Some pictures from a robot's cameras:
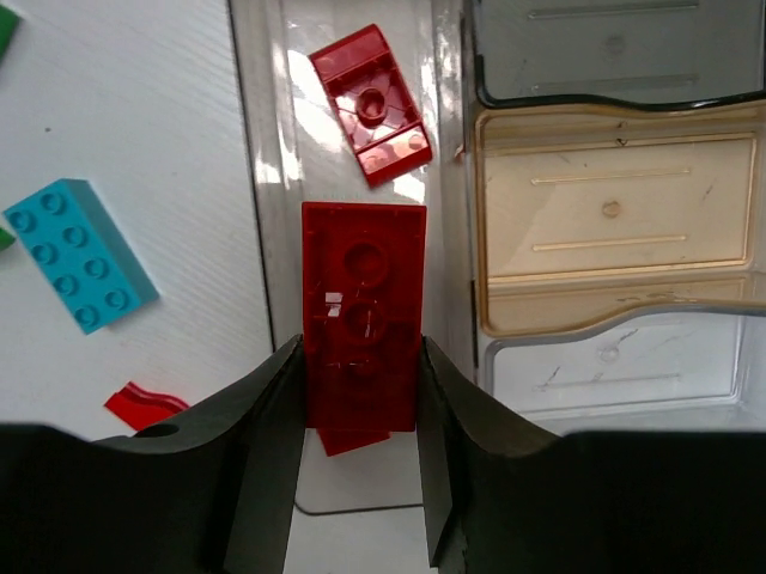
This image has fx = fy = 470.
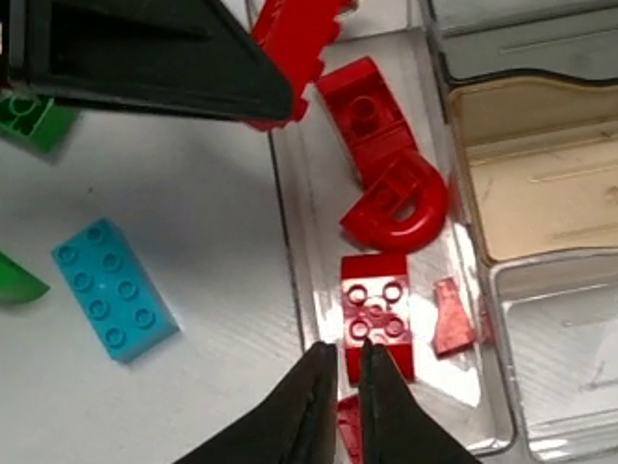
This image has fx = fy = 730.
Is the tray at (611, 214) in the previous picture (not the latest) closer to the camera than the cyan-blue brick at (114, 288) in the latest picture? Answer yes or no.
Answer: yes
